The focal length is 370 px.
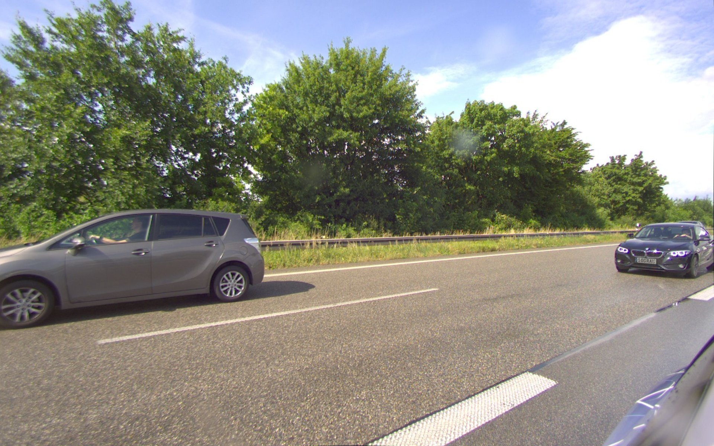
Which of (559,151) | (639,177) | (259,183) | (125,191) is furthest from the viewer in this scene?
(639,177)

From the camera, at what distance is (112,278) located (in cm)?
548

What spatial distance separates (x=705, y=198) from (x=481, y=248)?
2893 inches

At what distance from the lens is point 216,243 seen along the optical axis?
6401mm

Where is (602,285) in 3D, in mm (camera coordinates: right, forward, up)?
(5655, 8330, -1442)

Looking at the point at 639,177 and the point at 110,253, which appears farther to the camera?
the point at 639,177

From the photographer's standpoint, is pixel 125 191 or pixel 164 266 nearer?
pixel 164 266

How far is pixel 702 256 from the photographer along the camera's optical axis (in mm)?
9807

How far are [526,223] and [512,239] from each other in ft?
22.6

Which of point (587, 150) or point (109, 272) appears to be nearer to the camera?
point (109, 272)

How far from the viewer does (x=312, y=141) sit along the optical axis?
58.7ft

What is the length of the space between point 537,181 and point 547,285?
899 inches

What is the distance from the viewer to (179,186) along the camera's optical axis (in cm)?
1381

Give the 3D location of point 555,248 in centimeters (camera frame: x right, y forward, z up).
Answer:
(1044, 1901, -147)

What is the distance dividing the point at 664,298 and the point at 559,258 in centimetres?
715

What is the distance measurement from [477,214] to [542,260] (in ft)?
35.5

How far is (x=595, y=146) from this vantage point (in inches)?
1161

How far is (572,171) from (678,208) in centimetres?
3584

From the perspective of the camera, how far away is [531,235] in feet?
70.5

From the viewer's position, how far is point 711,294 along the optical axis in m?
7.25

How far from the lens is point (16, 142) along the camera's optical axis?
1133 cm

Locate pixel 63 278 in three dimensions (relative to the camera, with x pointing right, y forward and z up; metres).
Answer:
(-4.04, 5.17, -0.81)

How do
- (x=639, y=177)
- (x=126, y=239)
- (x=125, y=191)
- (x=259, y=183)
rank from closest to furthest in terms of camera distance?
(x=126, y=239)
(x=125, y=191)
(x=259, y=183)
(x=639, y=177)
